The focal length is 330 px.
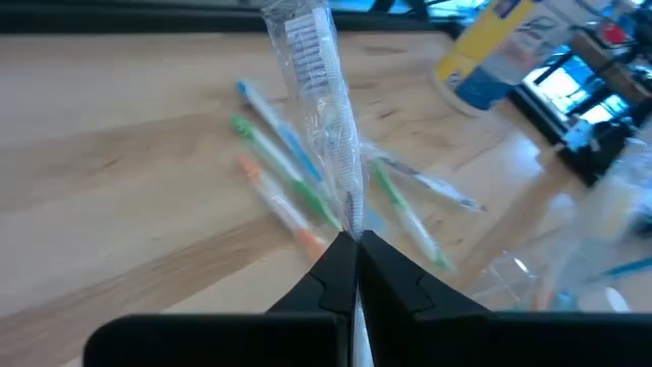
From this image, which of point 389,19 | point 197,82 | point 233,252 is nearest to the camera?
point 233,252

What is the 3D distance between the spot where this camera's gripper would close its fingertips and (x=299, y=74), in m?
0.064

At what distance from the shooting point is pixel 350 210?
108 millimetres

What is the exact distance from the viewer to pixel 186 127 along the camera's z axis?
26.1cm

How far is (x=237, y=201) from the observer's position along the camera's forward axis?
246 mm

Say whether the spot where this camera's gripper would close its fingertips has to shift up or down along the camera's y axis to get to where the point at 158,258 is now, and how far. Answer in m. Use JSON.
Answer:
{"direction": "down", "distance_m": 0.025}

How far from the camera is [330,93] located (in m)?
0.116

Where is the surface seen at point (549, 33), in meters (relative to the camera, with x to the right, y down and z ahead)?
(0.265, -0.184, 0.391)

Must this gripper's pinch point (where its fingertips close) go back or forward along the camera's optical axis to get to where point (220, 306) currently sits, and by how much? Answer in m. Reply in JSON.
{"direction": "forward", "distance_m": 0.092}

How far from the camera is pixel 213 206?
23.6 cm

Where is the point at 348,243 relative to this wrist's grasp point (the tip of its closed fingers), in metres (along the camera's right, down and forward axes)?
(-0.004, -0.003, -0.015)

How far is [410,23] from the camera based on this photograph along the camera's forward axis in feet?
1.858

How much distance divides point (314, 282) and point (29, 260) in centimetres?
18.6

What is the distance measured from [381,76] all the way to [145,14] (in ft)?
0.924

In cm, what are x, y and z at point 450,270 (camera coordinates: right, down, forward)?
(11.5, 7.8, 30.7)

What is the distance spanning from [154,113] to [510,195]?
1.384 ft

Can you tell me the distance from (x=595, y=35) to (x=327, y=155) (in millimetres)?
2059

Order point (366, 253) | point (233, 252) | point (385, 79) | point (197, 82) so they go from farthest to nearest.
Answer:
point (385, 79), point (197, 82), point (233, 252), point (366, 253)

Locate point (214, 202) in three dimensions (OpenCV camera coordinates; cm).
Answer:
(-8.2, 1.1, 23.7)

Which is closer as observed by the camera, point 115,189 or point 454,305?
point 454,305

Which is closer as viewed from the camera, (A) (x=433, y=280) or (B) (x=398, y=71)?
(A) (x=433, y=280)

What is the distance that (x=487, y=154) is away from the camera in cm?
46.5

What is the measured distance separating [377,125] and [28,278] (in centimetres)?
32.1

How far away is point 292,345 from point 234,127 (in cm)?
26.8

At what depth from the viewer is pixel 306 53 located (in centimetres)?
11.9

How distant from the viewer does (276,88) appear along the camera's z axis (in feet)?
1.104

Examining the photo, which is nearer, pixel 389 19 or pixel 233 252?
pixel 233 252
